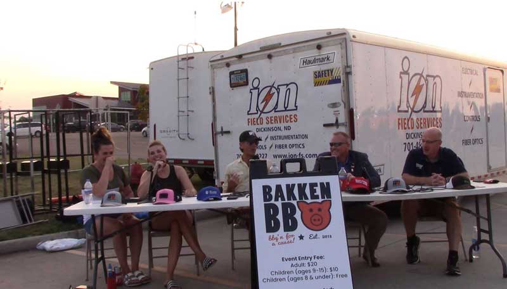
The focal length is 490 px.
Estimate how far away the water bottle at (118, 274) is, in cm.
478.1
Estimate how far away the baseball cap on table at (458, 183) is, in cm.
455.1
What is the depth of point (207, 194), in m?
4.184
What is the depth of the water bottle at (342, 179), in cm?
461.7
